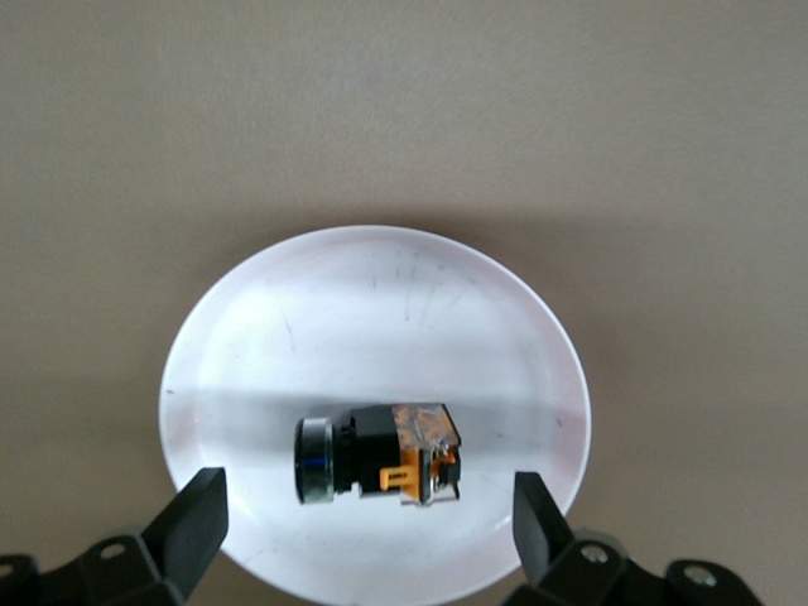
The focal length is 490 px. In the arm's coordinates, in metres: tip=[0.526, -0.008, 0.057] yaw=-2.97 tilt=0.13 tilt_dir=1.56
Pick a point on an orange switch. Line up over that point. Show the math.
Orange switch: at (378, 457)
Where the gripper would land: (381, 429)
Error right in the picture ≈ 0.000 m
Error up in the picture ≈ -0.008 m
Picture right, in the arm's axes = (cos(yaw), sin(yaw)) = (cos(-2.97), sin(-2.97)) = (-0.985, -0.171)
Picture up, in the arm's axes = (-sin(yaw), cos(yaw)) = (0.171, -0.985)
Move = error right × picture right + error up × picture up = 0.000 × (-0.985, -0.171) + (-0.008) × (0.171, -0.985) = (-0.001, 0.008) m
Goal = tip + move = (0.526, -0.008) + (-0.001, 0.008) = (0.525, 0.000) m
Distance to move = √((-0.001)² + 0.008²) = 0.008 m
Already lined up (within 0.02 m)? 0.008 < 0.02, so yes
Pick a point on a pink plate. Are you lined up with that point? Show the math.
Pink plate: at (379, 341)
Where the gripper would land: (381, 429)
Error right in the picture ≈ -0.002 m
Error up in the picture ≈ 0.031 m
Picture right, in the arm's axes = (cos(yaw), sin(yaw)) = (cos(-2.97), sin(-2.97)) = (-0.985, -0.171)
Picture up, in the arm's axes = (-sin(yaw), cos(yaw)) = (0.171, -0.985)
Move = error right × picture right + error up × picture up = -0.002 × (-0.985, -0.171) + 0.031 × (0.171, -0.985) = (0.007, -0.030) m
Goal = tip + move = (0.526, -0.008) + (0.007, -0.030) = (0.533, -0.038) m
Distance to move = √(0.007² + (-0.030)²) = 0.031 m
Lined up (within 0.02 m)? 0.031 ≥ 0.02, so no
